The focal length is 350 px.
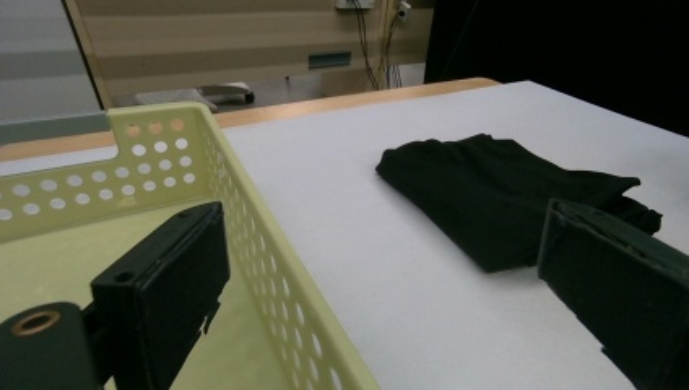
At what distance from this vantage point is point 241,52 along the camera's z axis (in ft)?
4.480

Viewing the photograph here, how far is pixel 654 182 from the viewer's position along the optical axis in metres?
0.376

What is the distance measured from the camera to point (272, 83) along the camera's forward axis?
7.715 ft

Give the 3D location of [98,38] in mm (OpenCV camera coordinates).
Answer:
(-792, -504, 1122)

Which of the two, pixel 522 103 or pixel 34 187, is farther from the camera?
pixel 522 103

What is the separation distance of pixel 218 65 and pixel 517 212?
4.397 ft

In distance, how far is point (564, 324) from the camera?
0.223m

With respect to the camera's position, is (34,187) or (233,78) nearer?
(34,187)

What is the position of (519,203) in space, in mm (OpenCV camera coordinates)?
(147, 7, 297)

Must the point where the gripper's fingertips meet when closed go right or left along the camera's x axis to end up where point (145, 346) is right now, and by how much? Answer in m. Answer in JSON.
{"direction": "left", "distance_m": 0.044}

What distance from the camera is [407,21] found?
1.601m

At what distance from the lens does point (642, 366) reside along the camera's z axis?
66mm

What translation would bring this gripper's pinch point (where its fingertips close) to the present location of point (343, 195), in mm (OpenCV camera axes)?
(-11, -7, 211)

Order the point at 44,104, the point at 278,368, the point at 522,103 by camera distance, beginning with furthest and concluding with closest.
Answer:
the point at 44,104
the point at 522,103
the point at 278,368

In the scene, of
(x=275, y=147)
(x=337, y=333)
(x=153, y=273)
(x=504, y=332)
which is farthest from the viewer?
(x=275, y=147)

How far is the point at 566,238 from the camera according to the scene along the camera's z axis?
0.080 meters

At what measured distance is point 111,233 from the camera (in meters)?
0.263

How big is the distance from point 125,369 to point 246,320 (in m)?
0.156

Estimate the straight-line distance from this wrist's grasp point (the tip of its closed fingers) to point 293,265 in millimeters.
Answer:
47

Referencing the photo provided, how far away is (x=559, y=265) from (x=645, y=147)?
50.1cm

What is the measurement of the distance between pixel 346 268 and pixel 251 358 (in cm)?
8.8

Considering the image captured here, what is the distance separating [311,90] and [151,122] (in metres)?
2.111

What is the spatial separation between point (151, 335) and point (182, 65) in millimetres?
1446

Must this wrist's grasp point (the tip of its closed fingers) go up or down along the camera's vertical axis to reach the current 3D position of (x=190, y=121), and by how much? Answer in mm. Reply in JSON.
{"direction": "up", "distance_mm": 64}

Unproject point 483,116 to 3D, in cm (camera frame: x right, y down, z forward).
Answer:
(19.9, -11.3, 50.5)

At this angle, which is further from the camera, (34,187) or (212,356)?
(34,187)

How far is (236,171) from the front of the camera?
0.197 meters
